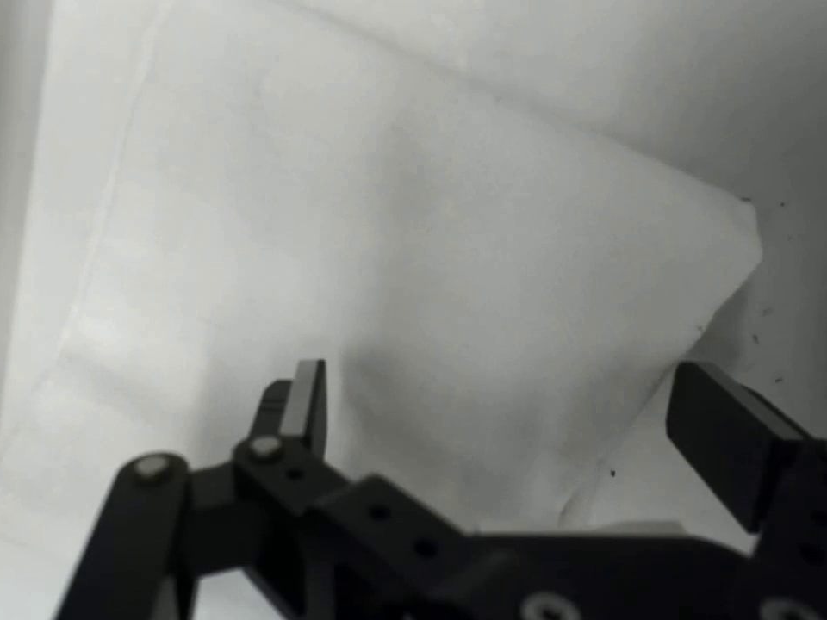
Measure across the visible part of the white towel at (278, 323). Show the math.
Real size: about 14.4 cm
Edge pixels: (93, 252), (605, 448)
Size in the image = sqrt((605 - 93)^2 + (448 - 252)^2) = 548 px
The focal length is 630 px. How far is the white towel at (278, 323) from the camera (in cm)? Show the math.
Distance from the camera = focal length * real size / size in the image = 630 * 14.4 / 548 = 16.6 cm
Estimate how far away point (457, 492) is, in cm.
16.9
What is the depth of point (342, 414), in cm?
17.0
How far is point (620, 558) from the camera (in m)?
0.09
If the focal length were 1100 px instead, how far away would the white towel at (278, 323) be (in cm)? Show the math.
Distance from the camera = focal length * real size / size in the image = 1100 * 14.4 / 548 = 28.9 cm
